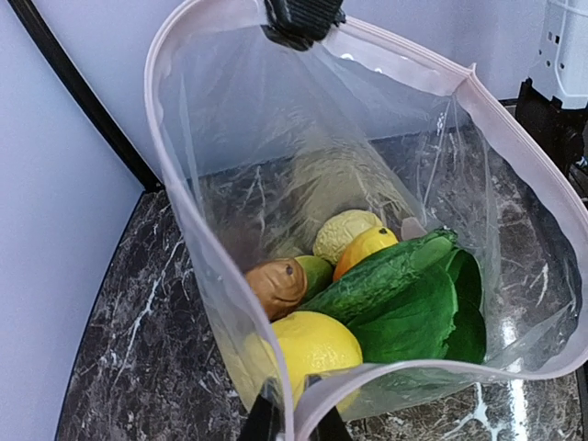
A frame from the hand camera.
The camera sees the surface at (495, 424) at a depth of 8 inches.
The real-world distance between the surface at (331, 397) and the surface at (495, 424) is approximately 11 inches.
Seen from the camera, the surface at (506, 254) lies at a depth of 12 inches.
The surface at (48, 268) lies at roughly 17 inches from the camera.
